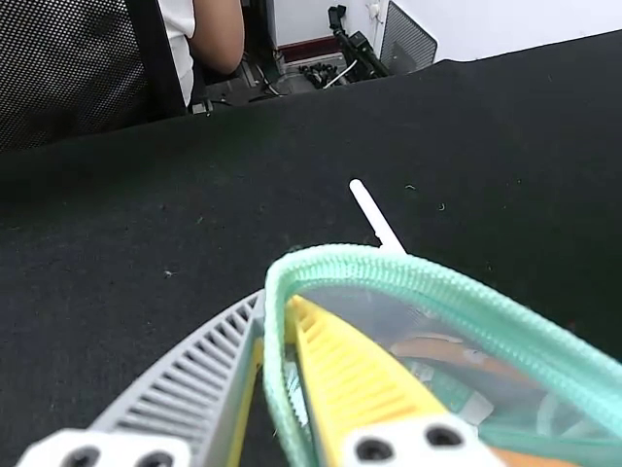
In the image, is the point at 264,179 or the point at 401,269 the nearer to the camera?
the point at 401,269

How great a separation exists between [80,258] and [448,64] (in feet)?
1.162

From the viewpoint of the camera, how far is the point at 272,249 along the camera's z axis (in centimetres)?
32.1

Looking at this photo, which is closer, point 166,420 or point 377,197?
point 166,420

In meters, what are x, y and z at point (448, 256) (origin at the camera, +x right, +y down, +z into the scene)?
(0.104, 0.020, 0.312)

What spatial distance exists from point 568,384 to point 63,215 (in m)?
0.345

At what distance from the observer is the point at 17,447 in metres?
0.265

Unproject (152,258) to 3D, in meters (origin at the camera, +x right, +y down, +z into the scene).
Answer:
(-0.108, 0.022, 0.323)

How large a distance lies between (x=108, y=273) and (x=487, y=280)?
0.264 metres

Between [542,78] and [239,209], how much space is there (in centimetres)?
29.6

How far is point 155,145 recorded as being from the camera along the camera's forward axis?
37.7 centimetres

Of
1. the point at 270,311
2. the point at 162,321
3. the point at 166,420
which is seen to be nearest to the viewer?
the point at 166,420

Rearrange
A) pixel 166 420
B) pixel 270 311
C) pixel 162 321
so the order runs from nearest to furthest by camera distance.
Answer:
pixel 166 420 < pixel 270 311 < pixel 162 321

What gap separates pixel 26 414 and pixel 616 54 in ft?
1.845

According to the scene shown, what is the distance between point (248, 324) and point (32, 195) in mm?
315

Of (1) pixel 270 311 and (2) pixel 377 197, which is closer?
(1) pixel 270 311

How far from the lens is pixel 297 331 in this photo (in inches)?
4.54

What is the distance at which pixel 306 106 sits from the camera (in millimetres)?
394

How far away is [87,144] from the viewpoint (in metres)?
0.379

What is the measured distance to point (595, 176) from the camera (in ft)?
1.117

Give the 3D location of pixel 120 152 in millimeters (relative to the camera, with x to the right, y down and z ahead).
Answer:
(-151, -63, 373)

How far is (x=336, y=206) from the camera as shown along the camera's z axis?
0.340 meters

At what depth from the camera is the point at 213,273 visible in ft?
1.032
